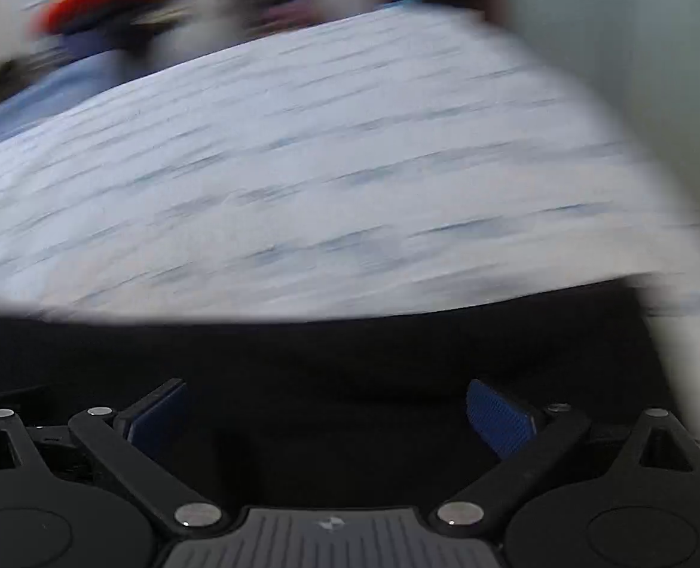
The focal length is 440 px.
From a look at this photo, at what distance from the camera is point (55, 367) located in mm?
166

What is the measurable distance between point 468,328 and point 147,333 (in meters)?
0.12

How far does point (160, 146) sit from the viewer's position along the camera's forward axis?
35.6 cm

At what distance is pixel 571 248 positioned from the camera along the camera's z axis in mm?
180

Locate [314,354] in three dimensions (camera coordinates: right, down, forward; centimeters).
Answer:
(-1.2, 2.3, 14.8)

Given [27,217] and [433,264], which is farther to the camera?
[27,217]

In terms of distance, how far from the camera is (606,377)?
12.2 cm

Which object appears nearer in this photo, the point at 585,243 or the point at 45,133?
the point at 585,243

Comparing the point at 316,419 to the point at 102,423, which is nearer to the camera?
the point at 102,423

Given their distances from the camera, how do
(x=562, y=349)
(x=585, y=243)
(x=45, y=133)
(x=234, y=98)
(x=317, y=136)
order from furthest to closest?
(x=45, y=133) > (x=234, y=98) > (x=317, y=136) > (x=585, y=243) > (x=562, y=349)

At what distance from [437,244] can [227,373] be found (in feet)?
0.35

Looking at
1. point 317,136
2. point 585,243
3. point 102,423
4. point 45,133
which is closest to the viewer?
point 102,423

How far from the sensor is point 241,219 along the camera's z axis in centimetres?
24.3

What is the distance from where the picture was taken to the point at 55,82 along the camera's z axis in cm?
99.9

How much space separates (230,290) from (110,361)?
0.214ft

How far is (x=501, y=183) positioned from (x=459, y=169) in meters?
0.03

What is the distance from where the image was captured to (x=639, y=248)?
17.2 cm

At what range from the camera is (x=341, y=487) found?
0.12 m

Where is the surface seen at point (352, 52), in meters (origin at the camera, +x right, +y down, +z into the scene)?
(0.004, -0.248, 0.436)

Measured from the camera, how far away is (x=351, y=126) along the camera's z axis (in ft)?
0.98

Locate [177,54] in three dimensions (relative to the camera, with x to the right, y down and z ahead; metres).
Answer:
(-0.792, -1.080, 1.787)

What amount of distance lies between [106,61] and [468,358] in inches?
50.45

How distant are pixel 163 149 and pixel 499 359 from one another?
32.8 cm
